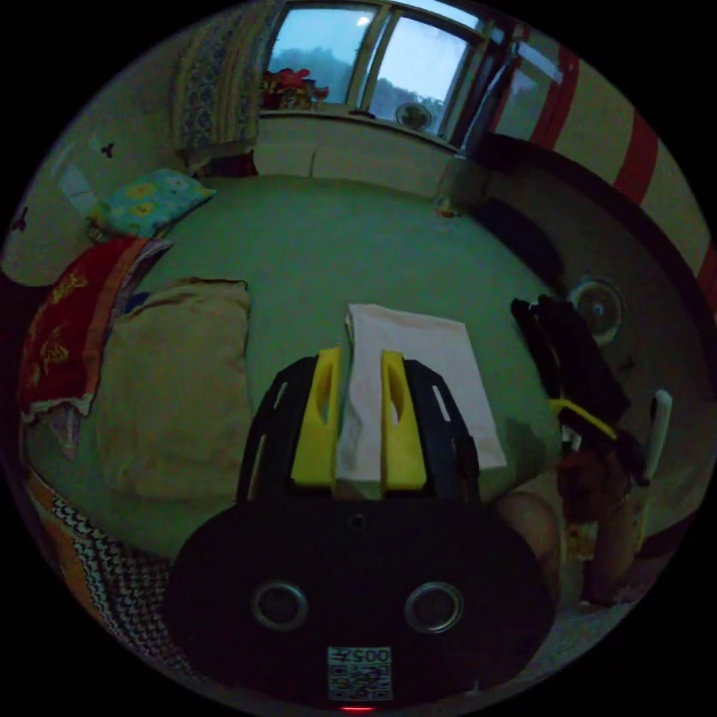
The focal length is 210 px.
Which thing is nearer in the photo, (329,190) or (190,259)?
(190,259)

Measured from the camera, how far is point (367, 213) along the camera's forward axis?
0.912 meters

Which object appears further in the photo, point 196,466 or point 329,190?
point 329,190

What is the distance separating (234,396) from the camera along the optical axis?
329mm

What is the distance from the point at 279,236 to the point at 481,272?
854mm

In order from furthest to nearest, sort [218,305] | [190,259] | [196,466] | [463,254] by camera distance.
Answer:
1. [463,254]
2. [190,259]
3. [218,305]
4. [196,466]

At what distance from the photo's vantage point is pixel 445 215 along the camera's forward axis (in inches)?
48.10

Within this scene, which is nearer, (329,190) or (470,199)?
(329,190)

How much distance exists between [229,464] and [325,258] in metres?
0.607

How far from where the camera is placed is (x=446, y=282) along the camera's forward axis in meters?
0.676

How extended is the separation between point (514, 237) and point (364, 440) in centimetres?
176.0

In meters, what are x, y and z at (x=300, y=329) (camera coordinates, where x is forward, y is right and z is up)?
(0.447, -0.136, 0.079)

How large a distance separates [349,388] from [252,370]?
19.4cm

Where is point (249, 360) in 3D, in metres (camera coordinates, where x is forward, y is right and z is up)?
(0.388, -0.227, 0.011)

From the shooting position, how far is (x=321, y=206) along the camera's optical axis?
86.3 centimetres

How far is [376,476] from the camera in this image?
33.4cm

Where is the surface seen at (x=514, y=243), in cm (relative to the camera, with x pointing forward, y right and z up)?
(115.9, 112.9, 90.3)

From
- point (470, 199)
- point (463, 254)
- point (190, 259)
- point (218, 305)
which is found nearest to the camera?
point (218, 305)

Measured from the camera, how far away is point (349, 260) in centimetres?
62.4

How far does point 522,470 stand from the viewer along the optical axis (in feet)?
1.237

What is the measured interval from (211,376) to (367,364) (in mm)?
302

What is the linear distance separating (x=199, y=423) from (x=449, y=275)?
858 mm

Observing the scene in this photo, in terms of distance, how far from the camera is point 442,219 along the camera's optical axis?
1153 mm
